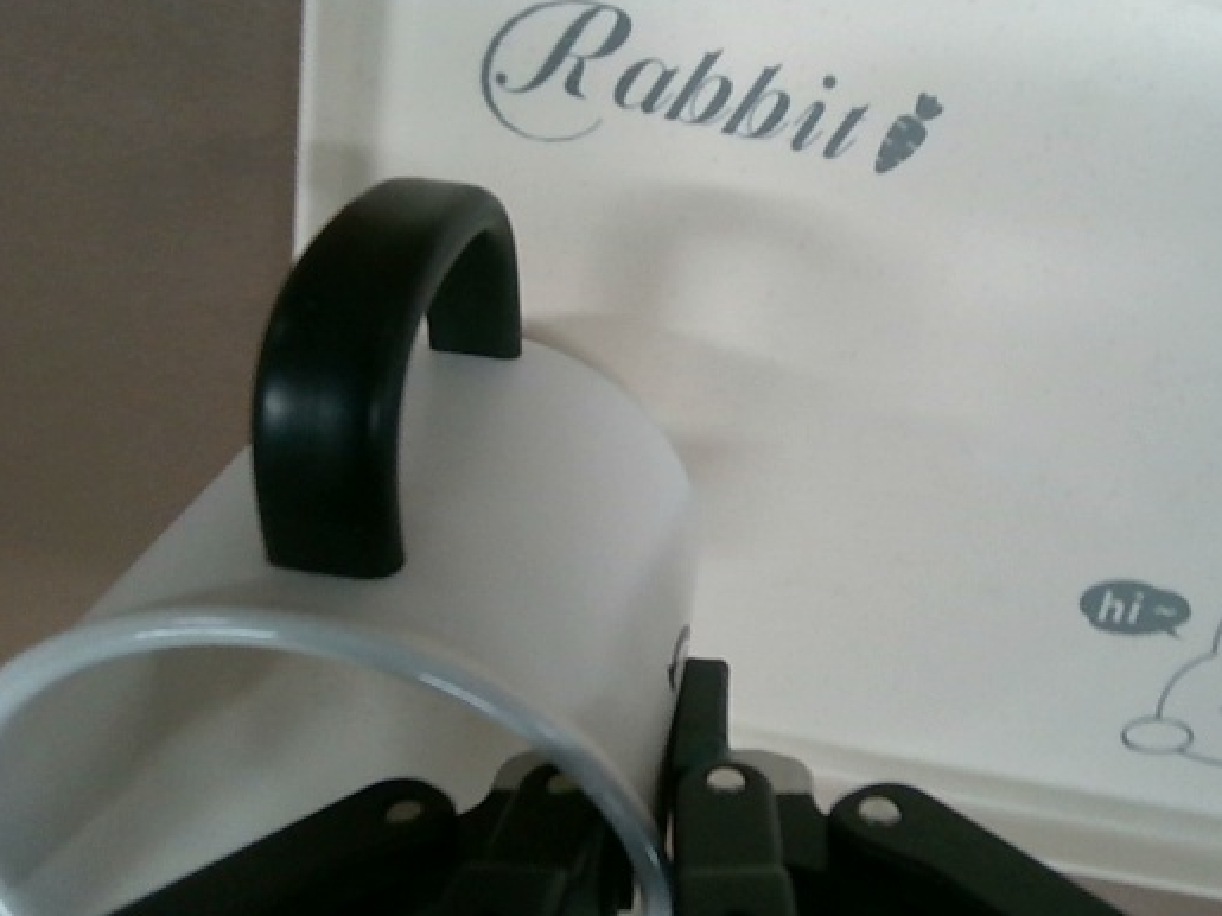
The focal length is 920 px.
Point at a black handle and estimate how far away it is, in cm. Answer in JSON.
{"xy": [418, 245], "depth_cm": 11.3}
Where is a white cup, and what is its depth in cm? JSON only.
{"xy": [233, 694], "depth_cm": 16.0}
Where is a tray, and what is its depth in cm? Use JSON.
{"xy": [1014, 226], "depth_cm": 18.2}
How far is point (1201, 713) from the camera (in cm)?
23.7
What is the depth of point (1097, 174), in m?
0.177
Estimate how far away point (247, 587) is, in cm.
10.4
